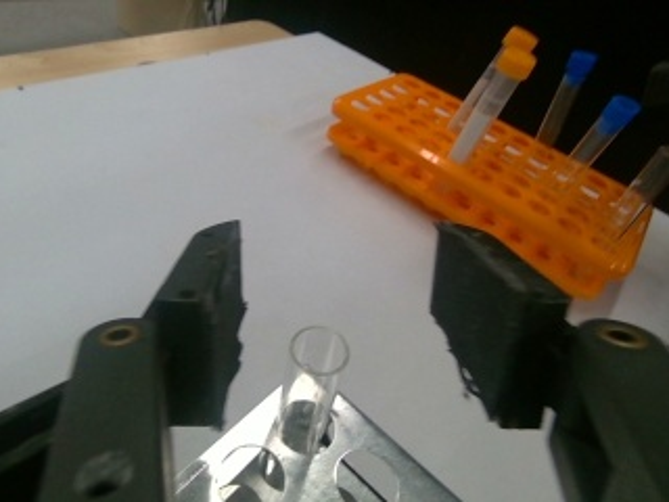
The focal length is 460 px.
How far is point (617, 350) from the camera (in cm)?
6.4
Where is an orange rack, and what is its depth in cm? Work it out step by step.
Position in the image: (496, 193)
Opposite edges: (343, 95), (634, 261)
Apparent size = sqrt((634 - 343)**2 + (261 - 95)**2) = 335 px
Actual size ~ 24.0 cm
Distance from the camera = focal length * actual size / apparent size = 460 * 24.0 / 335 = 33.0 cm
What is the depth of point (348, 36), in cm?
130.9
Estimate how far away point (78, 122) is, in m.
0.356
